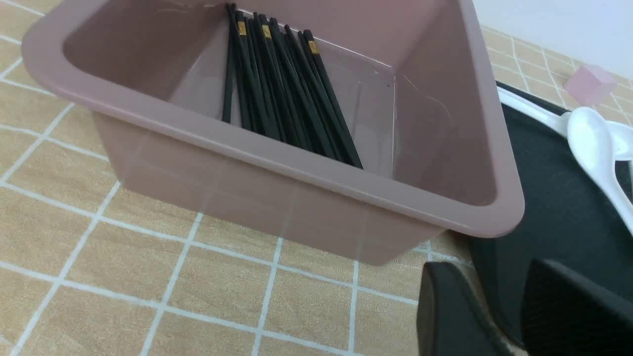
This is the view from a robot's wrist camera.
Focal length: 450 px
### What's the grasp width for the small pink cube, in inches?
1.7

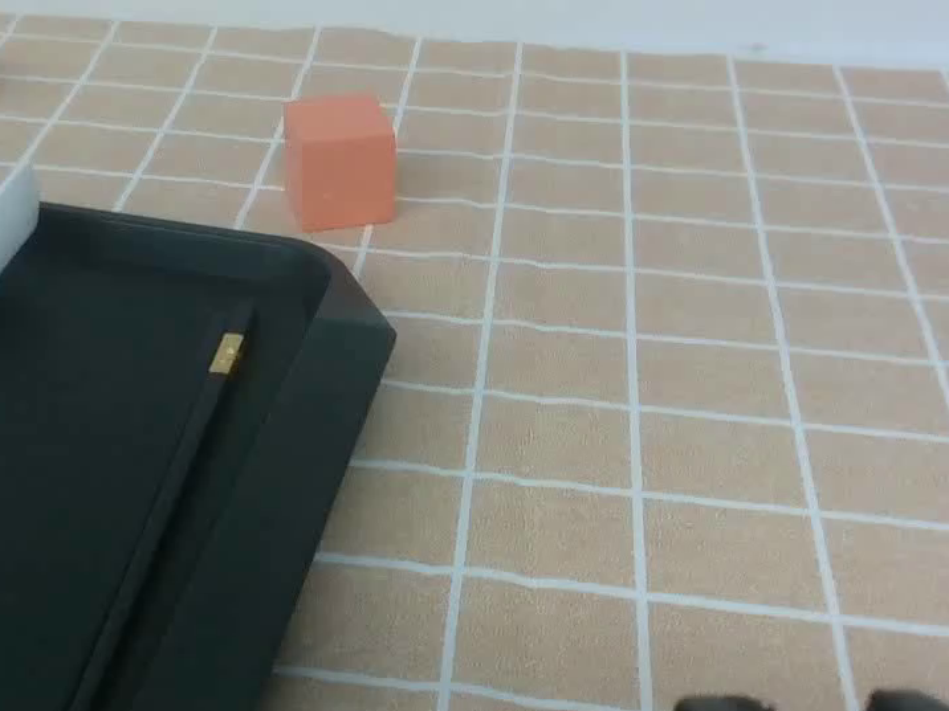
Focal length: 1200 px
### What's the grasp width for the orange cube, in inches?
1.6

